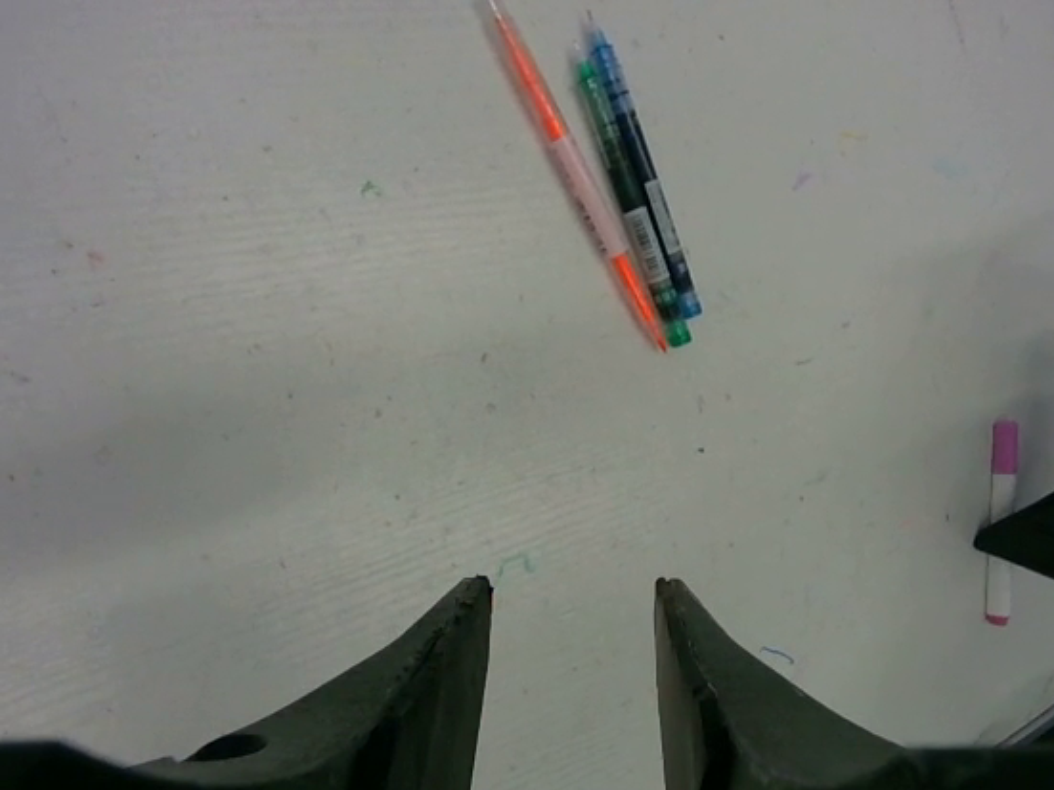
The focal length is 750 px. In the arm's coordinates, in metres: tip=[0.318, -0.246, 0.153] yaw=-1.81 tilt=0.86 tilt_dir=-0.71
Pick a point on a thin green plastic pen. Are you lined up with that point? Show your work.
Thin green plastic pen: pixel (632, 199)
Spot straight below the gripper: (414, 496)
Offset right in the image ≈ 0.086 m
Offset up in the image ≈ 0.115 m
Image right, in the arm's axes = (cos(yaw), sin(yaw)) = (cos(-1.81), sin(-1.81)) = (-0.237, -0.972)
Image up, in the arm's axes = (-sin(yaw), cos(yaw)) = (0.972, -0.237)
Move = offset right · image right + offset up · image up = 0.086 · (-0.237, -0.972) + 0.115 · (0.972, -0.237) = (0.091, -0.111) m
Goal = tip + move = (0.318, -0.246) + (0.091, -0.111) = (0.409, -0.357) m
Distance to move = √(0.091² + (-0.111)²) = 0.144 m
Lined up (within 0.02 m)? 0.144 ≥ 0.02, so no
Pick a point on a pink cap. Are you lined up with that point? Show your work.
Pink cap: pixel (1005, 444)
Spot straight below the gripper: (414, 496)
Offset right in the image ≈ 0.342 m
Offset up in the image ≈ 0.009 m
Image right, in the arm's axes = (cos(yaw), sin(yaw)) = (cos(-1.81), sin(-1.81)) = (-0.237, -0.972)
Image up, in the arm's axes = (-sin(yaw), cos(yaw)) = (0.972, -0.237)
Move = offset right · image right + offset up · image up = 0.342 · (-0.237, -0.972) + 0.009 · (0.972, -0.237) = (-0.072, -0.335) m
Goal = tip + move = (0.318, -0.246) + (-0.072, -0.335) = (0.246, -0.581) m
Distance to move = √((-0.072)² + (-0.335)²) = 0.343 m
Lined up (within 0.02 m)? 0.343 ≥ 0.02, so no
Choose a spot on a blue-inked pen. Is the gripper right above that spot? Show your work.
Blue-inked pen: pixel (605, 62)
Spot straight below the gripper: (414, 496)
Offset right in the image ≈ 0.073 m
Offset up in the image ≈ 0.164 m
Image right, in the arm's axes = (cos(yaw), sin(yaw)) = (cos(-1.81), sin(-1.81)) = (-0.237, -0.972)
Image up, in the arm's axes = (-sin(yaw), cos(yaw)) = (0.972, -0.237)
Move = offset right · image right + offset up · image up = 0.073 · (-0.237, -0.972) + 0.164 · (0.972, -0.237) = (0.142, -0.110) m
Goal = tip + move = (0.318, -0.246) + (0.142, -0.110) = (0.460, -0.356) m
Distance to move = √(0.142² + (-0.110)²) = 0.180 m
Lined up (within 0.02 m)? 0.180 ≥ 0.02, so no
